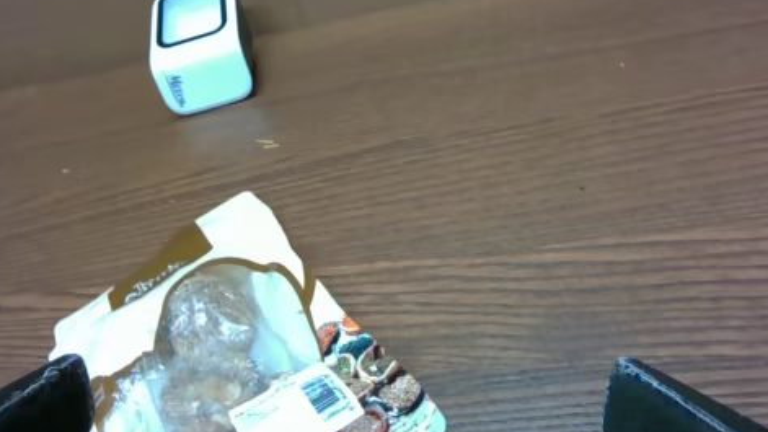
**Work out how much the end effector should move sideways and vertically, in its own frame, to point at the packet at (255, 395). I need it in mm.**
left 42 mm and down 111 mm

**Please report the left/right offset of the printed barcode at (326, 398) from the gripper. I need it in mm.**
left 9 mm

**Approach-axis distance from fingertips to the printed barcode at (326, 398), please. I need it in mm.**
96 mm

